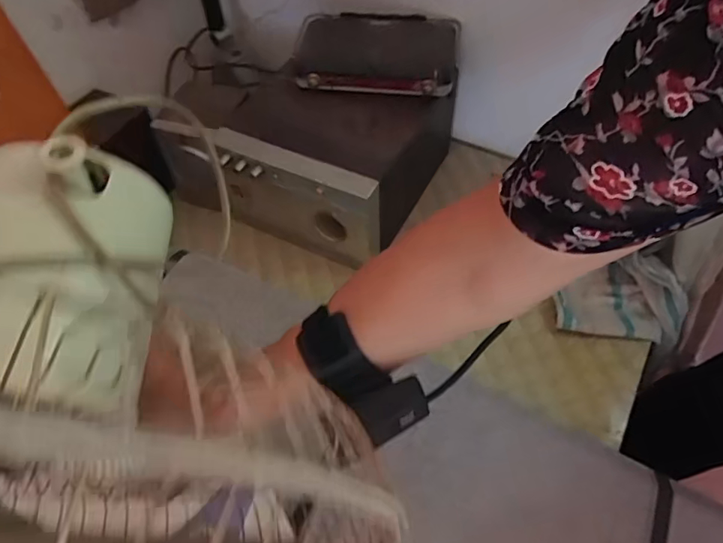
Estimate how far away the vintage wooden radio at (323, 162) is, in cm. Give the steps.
Opposite edges: (154, 132), (446, 155)
Actual size ≈ 40.5 cm
Size in pixels = √((446 - 154)² + (155 - 132)²) = 293 px
Focal length ≈ 520 px
Depth = focal length × actual size / size in pixels = 520 × 40.5 / 293 = 71.9 cm
